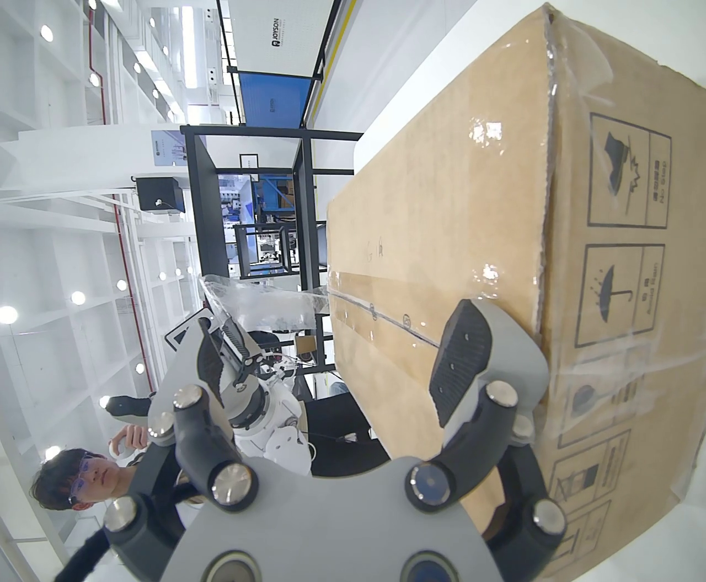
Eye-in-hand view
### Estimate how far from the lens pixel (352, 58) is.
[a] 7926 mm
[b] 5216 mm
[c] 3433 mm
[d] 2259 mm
d

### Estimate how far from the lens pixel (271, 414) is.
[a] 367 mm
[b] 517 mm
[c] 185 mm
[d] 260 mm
a

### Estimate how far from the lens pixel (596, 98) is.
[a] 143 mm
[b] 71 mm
b

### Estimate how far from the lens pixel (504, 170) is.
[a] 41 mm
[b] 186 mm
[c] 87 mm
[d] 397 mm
c

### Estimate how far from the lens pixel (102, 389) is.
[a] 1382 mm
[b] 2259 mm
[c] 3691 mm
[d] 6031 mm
c

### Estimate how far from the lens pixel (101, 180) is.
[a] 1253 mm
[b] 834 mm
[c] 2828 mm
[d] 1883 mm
c

